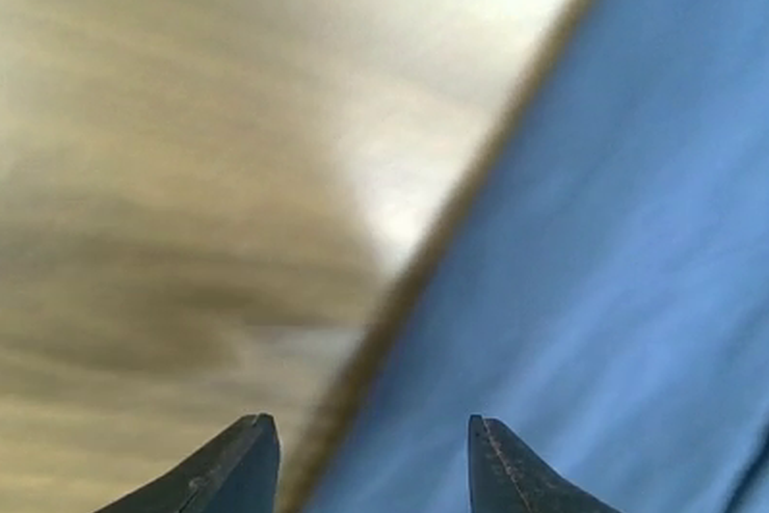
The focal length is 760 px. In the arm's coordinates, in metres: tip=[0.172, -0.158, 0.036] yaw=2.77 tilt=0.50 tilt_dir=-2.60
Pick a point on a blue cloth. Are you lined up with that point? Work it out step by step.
Blue cloth: at (723, 282)
Spot straight below the gripper: (335, 366)
Offset right in the image ≈ 0.103 m
Offset up in the image ≈ 0.007 m
Image right, in the arm's axes = (cos(yaw), sin(yaw)) = (cos(2.77), sin(2.77)) = (-0.932, 0.363)
Image up, in the arm's axes = (-sin(yaw), cos(yaw)) = (-0.363, -0.932)
Move = offset right * image right + offset up * image up = 0.103 * (-0.932, 0.363) + 0.007 * (-0.363, -0.932) = (-0.099, 0.031) m
Goal = tip + move = (0.172, -0.158) + (-0.099, 0.031) = (0.073, -0.127) m
Distance to move = sqrt((-0.099)^2 + 0.031^2) = 0.104 m
Lined up (within 0.02 m)? 0.104 >= 0.02, so no
